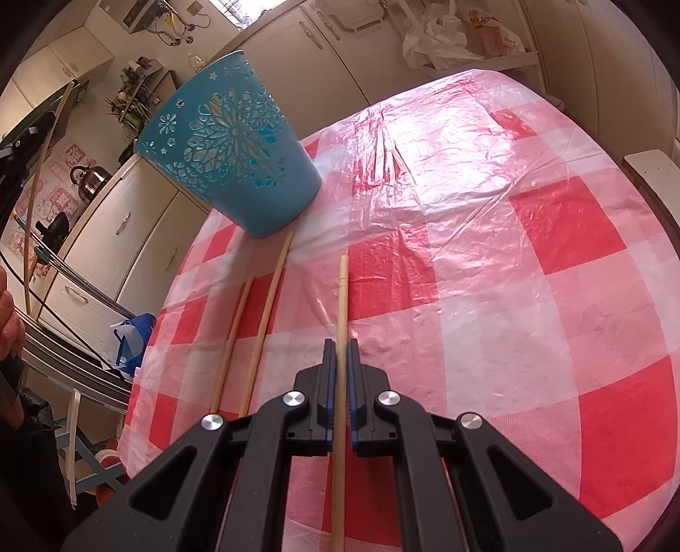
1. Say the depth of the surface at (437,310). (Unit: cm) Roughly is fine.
12
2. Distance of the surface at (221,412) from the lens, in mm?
155
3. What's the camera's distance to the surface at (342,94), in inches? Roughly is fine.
31
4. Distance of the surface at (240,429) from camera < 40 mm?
No
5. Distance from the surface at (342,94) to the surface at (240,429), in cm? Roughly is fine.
106
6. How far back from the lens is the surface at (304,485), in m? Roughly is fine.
0.10
